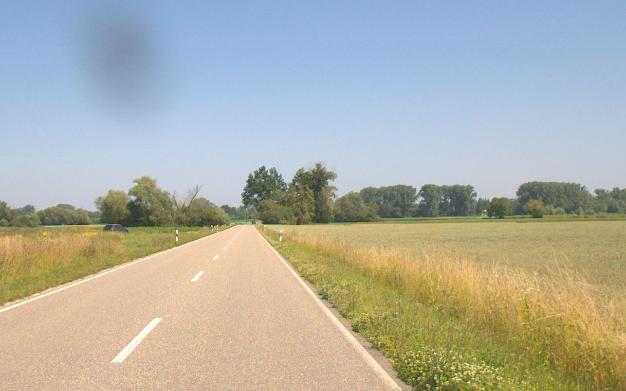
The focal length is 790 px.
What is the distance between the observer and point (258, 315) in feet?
41.9

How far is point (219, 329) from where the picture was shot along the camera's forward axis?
11105 mm

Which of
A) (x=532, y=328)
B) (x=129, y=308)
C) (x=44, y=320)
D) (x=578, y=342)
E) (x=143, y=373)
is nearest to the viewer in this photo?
(x=143, y=373)

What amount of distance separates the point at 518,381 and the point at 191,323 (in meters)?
6.20

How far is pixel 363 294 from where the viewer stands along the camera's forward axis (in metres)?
15.2

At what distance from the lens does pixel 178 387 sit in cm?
722

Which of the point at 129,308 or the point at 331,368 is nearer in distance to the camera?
the point at 331,368

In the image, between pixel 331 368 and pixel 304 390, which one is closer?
pixel 304 390

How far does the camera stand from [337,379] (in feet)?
25.2

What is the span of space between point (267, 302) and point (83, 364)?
696 centimetres

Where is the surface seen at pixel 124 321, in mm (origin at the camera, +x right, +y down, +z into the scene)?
(-2883, 1845, 11868)

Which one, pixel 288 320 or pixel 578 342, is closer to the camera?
pixel 578 342

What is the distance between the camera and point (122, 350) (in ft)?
30.2

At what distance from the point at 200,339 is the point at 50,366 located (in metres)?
2.40

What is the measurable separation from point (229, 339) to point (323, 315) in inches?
120

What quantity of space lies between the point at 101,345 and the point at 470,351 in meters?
4.59

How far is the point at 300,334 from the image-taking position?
35.2 feet

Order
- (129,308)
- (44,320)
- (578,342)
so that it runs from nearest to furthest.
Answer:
(578,342) → (44,320) → (129,308)

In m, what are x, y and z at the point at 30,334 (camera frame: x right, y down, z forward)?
(-3.84, 1.81, 10.46)

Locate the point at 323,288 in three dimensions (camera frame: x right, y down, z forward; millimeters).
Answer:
(219, 1909, 16824)

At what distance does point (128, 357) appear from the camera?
869cm

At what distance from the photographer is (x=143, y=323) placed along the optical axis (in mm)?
11619

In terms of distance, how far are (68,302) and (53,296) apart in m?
1.42
